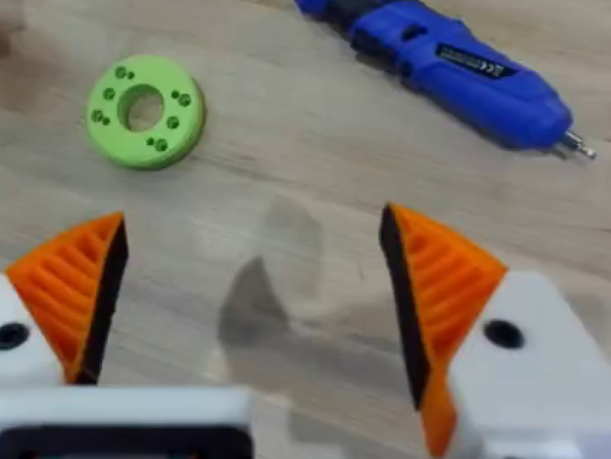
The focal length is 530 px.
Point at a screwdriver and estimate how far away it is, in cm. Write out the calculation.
Location: (414, 42)
Edges: (431, 96), (471, 33)
Apparent size = √((471 − 431)² + (96 − 33)²) = 75 px
True size ≈ 4.9 cm
Distance = focal length × true size ÷ apparent size = 530 × 4.9 ÷ 75 = 34.6 cm
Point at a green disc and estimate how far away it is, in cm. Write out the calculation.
Location: (140, 75)
Edges: (105, 154), (186, 72)
Apparent size = √((186 − 105)² + (154 − 72)²) = 115 px
True size ≈ 8.8 cm
Distance = focal length × true size ÷ apparent size = 530 × 8.8 ÷ 115 = 40.6 cm
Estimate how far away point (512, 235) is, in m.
0.36
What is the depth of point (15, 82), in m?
0.45
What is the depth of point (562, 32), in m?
0.39
